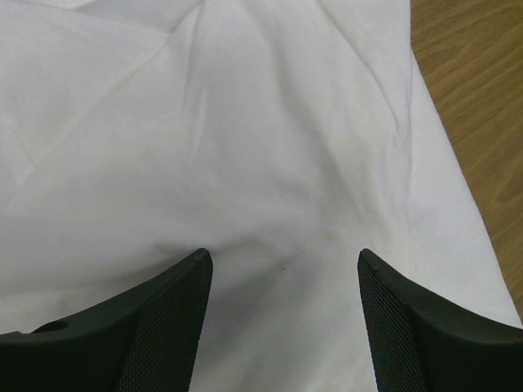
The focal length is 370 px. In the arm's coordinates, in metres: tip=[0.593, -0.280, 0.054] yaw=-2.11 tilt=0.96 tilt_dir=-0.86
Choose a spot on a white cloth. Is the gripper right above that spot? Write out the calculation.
White cloth: pixel (245, 118)
Where the gripper would land: (267, 251)
Error right in the image: about -0.012 m
Error up in the image: about 0.057 m
Image right, in the arm's axes = (cos(yaw), sin(yaw)) = (cos(-2.11), sin(-2.11)) = (-0.513, -0.858)
Image up, in the arm's axes = (-sin(yaw), cos(yaw)) = (0.858, -0.513)
Move = error right * image right + error up * image up = -0.012 * (-0.513, -0.858) + 0.057 * (0.858, -0.513) = (0.055, -0.019) m
Target = tip + move = (0.593, -0.280) + (0.055, -0.019) = (0.648, -0.299) m
Length of the move = sqrt(0.055^2 + (-0.019)^2) = 0.058 m
Lined up (within 0.02 m)? 0.058 >= 0.02, so no
